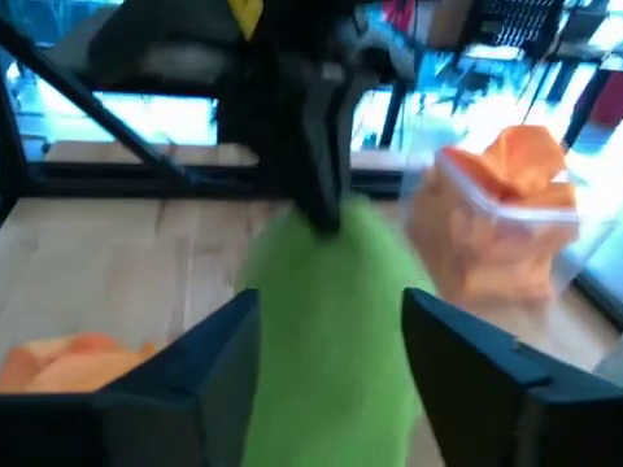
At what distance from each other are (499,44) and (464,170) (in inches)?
83.24

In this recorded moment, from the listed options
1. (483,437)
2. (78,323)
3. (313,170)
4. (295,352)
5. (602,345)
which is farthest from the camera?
(602,345)

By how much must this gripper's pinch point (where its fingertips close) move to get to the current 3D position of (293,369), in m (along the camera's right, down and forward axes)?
(-0.014, 0.035, 0.057)

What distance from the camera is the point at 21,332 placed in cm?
39.2

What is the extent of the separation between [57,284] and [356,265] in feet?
1.308

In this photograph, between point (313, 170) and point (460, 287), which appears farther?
point (460, 287)

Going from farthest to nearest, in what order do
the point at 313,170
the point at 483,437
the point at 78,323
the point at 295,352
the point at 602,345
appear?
the point at 602,345
the point at 78,323
the point at 313,170
the point at 295,352
the point at 483,437

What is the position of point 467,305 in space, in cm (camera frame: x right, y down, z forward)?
(18.8, 8.7, 51.4)

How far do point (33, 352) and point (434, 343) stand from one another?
383 mm

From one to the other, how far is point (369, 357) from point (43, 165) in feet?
2.017

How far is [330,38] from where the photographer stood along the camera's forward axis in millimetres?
195

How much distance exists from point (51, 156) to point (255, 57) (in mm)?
614

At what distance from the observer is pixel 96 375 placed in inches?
13.78

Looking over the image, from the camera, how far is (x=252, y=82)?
6.97 inches

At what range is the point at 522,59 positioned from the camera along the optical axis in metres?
2.282

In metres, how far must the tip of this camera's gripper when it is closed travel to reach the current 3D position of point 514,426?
0.054

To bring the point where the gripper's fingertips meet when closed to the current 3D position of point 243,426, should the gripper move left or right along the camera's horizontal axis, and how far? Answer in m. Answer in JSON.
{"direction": "left", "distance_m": 0.020}

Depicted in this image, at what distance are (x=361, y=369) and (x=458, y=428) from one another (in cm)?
8.9

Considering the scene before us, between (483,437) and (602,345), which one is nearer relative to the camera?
(483,437)

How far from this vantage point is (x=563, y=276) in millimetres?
510

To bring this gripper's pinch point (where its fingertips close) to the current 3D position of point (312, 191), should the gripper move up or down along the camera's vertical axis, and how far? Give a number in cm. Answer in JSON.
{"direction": "up", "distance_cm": 3.8}

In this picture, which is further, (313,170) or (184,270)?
(184,270)

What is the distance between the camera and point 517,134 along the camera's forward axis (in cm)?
55.8

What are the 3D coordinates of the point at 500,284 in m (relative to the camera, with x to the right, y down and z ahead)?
(0.224, 0.061, 0.507)

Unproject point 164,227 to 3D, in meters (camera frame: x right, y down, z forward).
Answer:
(-0.197, -0.008, 0.555)

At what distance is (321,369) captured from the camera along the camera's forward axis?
16.5 centimetres

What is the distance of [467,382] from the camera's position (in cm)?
7.4
